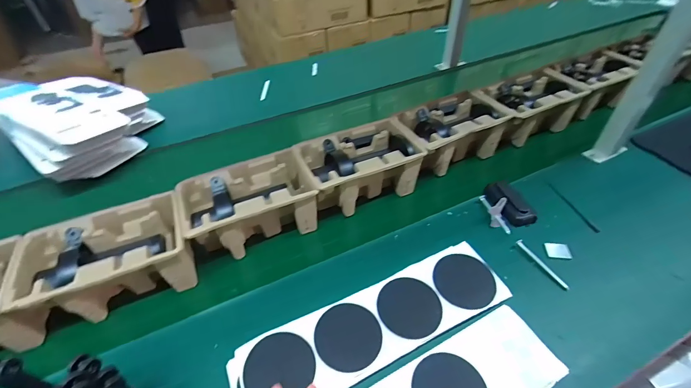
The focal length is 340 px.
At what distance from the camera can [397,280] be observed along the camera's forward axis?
534 millimetres

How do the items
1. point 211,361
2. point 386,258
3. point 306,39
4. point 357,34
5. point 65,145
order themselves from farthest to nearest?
point 357,34 → point 306,39 → point 65,145 → point 386,258 → point 211,361

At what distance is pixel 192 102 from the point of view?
3.264ft

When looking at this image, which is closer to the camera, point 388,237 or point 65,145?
point 388,237

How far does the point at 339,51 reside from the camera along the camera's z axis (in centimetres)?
157.9

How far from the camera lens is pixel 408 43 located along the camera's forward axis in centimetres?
144.2

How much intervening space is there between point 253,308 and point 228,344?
0.194ft

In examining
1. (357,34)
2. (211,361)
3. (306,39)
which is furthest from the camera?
(357,34)

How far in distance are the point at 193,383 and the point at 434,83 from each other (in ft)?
5.947

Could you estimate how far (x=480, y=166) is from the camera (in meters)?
0.790

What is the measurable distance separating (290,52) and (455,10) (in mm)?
936

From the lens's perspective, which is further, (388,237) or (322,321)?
(388,237)

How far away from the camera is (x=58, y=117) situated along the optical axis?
790mm

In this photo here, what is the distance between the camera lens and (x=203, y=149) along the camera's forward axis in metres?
1.028

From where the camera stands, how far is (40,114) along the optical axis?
0.789m

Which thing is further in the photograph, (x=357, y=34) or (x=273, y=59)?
(x=273, y=59)

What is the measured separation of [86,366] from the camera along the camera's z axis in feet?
1.180

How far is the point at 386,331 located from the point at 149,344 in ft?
1.071

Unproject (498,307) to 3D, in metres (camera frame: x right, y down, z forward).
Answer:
(0.230, 0.171, 0.503)

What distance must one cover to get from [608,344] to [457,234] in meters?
0.267

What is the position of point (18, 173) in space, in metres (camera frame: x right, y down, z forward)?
(-0.986, -0.061, 1.009)

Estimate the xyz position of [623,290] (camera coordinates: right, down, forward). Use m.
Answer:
(0.502, 0.174, 0.606)

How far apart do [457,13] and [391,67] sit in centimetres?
48.6
